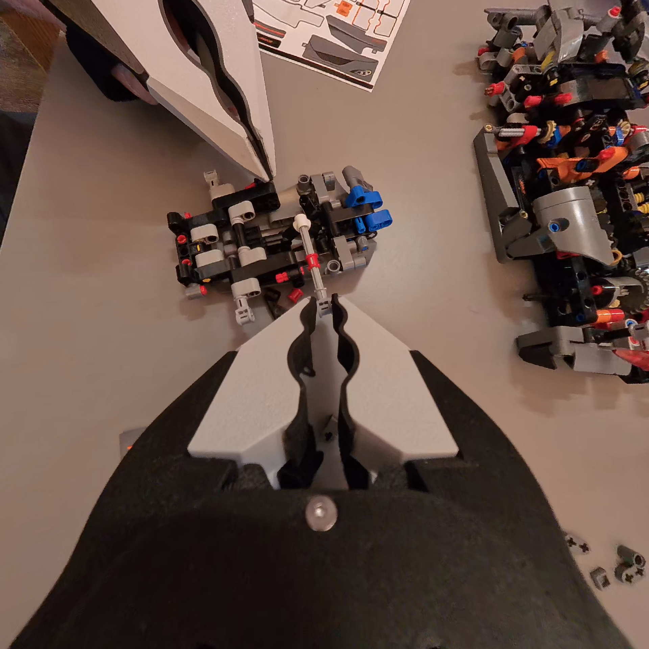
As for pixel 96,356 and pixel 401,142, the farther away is pixel 401,142.
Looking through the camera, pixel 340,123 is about 202 mm away.
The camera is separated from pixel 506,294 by 184 mm.
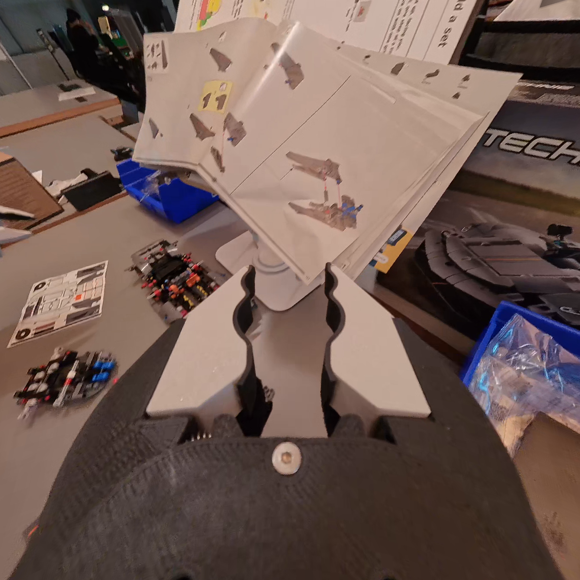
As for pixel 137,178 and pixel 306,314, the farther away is pixel 137,178.
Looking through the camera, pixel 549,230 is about 224 mm away.
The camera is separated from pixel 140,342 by 397 mm.
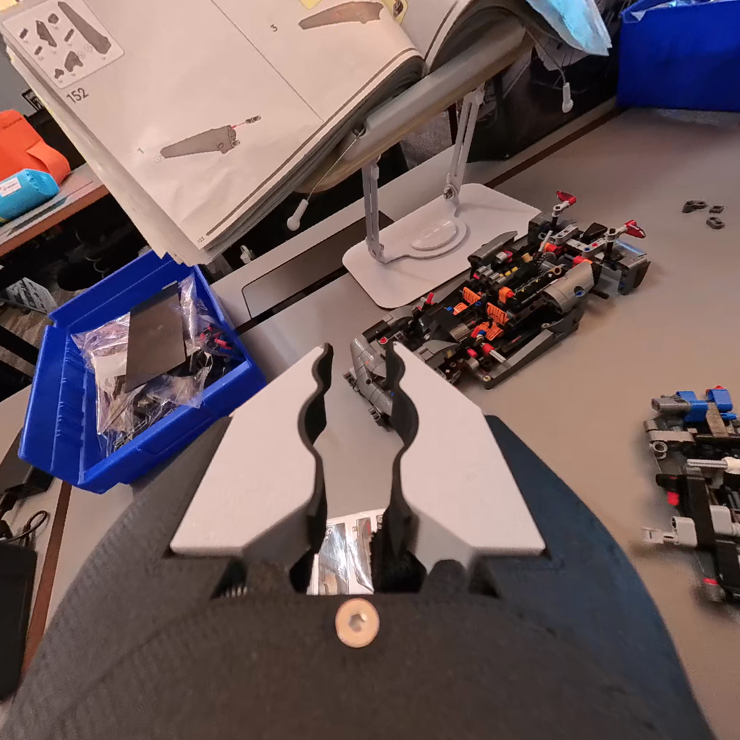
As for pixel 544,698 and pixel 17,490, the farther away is pixel 17,490.
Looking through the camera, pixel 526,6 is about 282 mm away.
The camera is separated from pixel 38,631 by 289 mm.
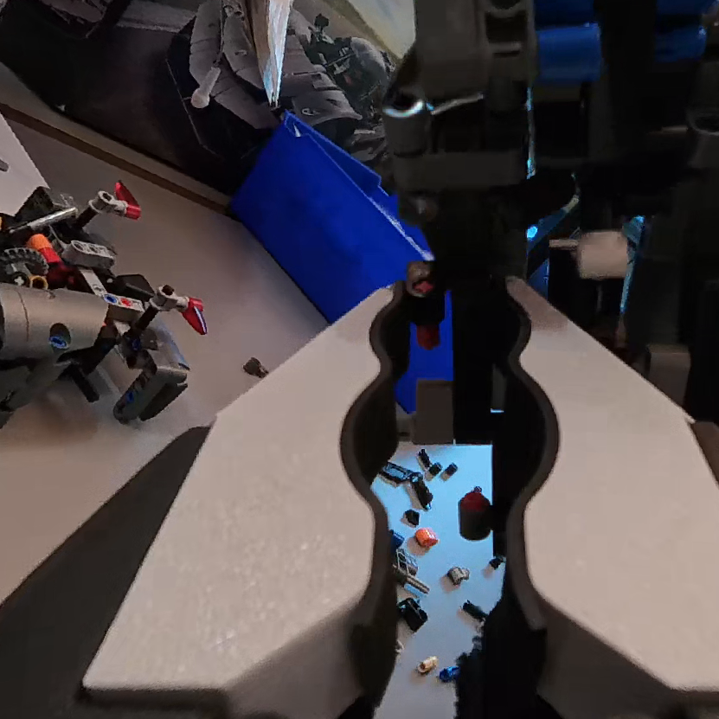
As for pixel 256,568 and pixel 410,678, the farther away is pixel 410,678.
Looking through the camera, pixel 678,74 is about 102 mm away.
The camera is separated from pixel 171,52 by 554 mm.
